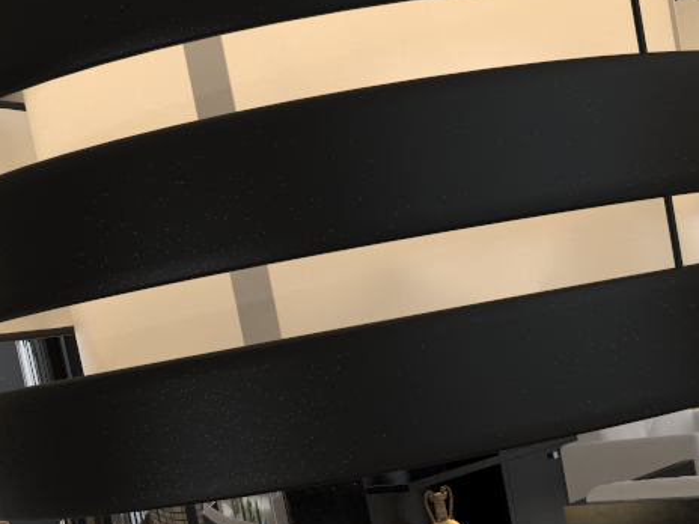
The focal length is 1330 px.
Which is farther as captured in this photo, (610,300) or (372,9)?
(372,9)

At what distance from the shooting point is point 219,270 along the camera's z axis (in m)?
0.59

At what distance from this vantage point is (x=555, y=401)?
1.89 ft

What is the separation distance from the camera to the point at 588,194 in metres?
0.59

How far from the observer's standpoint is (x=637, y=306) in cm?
59

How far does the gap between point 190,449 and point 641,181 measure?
0.77 ft

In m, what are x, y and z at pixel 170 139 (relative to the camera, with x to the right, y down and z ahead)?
(-0.07, -0.05, 0.60)

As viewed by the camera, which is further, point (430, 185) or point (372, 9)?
point (372, 9)

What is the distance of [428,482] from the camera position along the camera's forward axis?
7.25m

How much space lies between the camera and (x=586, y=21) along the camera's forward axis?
688 mm

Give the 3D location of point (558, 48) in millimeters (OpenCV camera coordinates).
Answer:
(104, -105, 675)

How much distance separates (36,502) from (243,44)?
0.79ft

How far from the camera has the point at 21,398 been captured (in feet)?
2.15

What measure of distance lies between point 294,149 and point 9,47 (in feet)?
0.47

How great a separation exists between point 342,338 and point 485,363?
0.20ft

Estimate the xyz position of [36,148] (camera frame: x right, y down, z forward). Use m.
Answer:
(-0.17, -0.06, 0.79)

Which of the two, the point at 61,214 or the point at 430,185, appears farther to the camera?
the point at 61,214

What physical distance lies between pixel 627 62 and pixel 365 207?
14 centimetres

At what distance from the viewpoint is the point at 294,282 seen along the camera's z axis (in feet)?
2.15

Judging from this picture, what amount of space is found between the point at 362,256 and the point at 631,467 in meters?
5.84

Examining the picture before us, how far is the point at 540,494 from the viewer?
7868mm
